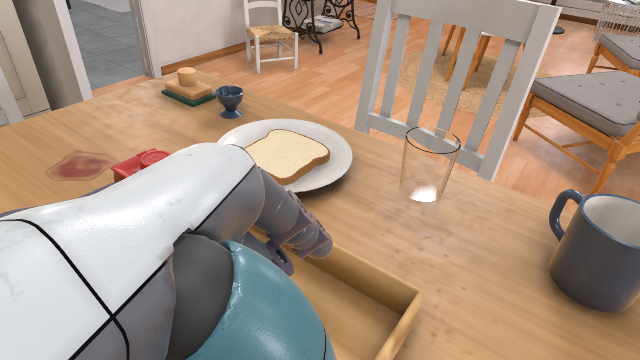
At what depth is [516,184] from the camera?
192.3 centimetres

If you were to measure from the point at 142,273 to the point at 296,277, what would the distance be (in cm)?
34.6

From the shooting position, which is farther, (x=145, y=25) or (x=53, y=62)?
(x=145, y=25)

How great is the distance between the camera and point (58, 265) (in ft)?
0.233

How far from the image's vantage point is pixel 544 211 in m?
0.537

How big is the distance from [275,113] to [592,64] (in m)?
3.245

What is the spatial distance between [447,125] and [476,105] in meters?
1.778

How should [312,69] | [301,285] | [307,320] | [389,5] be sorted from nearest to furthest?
1. [307,320]
2. [301,285]
3. [389,5]
4. [312,69]

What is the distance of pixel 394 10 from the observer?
100.7cm

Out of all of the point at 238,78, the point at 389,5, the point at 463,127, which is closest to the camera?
the point at 389,5

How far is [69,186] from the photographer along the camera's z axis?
52.5cm

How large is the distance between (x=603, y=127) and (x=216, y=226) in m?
2.099

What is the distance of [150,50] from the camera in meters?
2.606

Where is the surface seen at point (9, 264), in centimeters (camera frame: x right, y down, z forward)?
(-5.0, 1.4, 6.6)

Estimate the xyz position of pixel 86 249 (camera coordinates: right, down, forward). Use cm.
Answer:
(-4.4, 1.3, 7.6)

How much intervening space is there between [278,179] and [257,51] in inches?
96.03

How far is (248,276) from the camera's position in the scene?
0.319 ft

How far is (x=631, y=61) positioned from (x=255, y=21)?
8.546ft

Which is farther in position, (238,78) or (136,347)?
(238,78)

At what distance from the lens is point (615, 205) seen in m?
0.421

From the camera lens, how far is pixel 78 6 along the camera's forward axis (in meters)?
4.070

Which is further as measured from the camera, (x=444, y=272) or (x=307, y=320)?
(x=444, y=272)

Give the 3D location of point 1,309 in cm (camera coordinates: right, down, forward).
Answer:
(-4.8, 1.9, 6.1)
